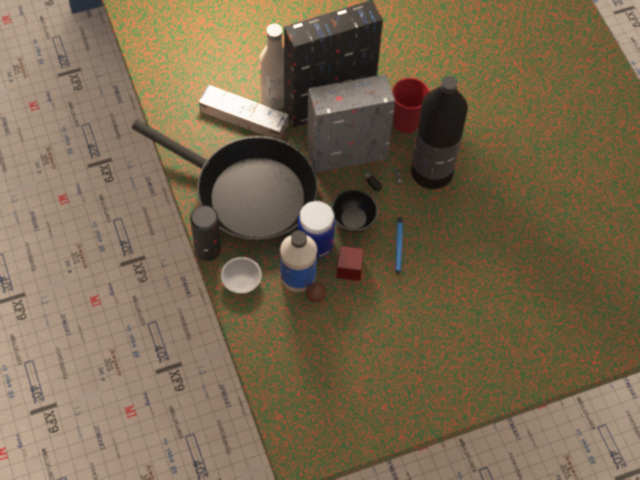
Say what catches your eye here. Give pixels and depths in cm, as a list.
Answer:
- pan (249, 183): 256.4 cm
- bottle (272, 69): 253.3 cm

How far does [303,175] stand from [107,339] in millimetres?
1090

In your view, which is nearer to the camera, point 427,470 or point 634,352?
point 634,352

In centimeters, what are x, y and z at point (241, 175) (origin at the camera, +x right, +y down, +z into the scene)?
(-16.0, -13.2, 257.2)

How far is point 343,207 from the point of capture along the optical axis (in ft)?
8.324

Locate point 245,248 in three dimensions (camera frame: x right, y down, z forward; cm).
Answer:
(-14.8, 1.7, 249.6)

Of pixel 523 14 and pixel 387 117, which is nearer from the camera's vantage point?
pixel 387 117

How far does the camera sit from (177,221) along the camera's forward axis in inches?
141.51

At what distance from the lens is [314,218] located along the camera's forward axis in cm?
240.1

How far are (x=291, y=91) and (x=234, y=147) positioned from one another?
0.164 metres

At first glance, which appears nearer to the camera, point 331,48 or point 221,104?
point 331,48

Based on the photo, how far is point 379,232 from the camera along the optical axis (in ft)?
8.271

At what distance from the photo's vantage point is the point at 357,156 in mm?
2568

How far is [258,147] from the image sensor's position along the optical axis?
258.0 cm

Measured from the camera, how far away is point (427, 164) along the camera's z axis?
2496 millimetres

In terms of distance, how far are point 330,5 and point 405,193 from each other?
50.5cm

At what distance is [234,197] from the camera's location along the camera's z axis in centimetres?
254.7

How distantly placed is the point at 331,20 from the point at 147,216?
1.334m
